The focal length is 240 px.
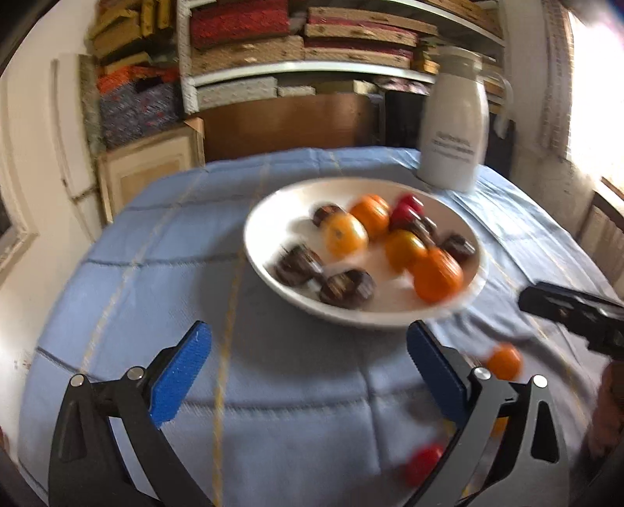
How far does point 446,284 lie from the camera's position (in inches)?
6.63

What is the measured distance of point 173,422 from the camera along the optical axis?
12.2 cm

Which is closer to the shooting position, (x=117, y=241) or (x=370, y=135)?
(x=117, y=241)

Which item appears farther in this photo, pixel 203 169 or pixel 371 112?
pixel 371 112

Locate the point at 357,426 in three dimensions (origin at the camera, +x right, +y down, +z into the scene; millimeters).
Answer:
(32, 112, 126)

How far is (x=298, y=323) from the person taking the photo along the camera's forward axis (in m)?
0.196

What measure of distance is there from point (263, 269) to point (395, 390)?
0.139 m

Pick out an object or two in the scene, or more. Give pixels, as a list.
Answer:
- red fruit [423,464]

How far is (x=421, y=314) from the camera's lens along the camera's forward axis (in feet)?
0.493

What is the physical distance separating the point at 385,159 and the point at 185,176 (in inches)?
19.32

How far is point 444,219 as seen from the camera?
273 millimetres

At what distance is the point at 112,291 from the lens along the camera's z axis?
21.9 cm

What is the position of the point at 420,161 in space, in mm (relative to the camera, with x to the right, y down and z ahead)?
(232, -198, 433)

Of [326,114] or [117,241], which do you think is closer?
[117,241]

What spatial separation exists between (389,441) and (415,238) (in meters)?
0.171

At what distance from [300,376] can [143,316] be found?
0.554 feet

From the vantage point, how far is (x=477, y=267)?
7.46 inches

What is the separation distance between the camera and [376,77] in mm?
972
